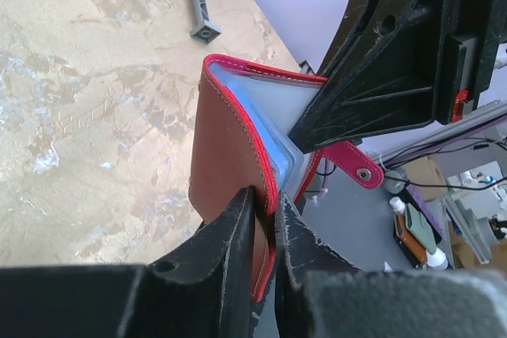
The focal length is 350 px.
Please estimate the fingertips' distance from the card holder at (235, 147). Approx. 2.4 centimetres.
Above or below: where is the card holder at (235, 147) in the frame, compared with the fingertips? Above.
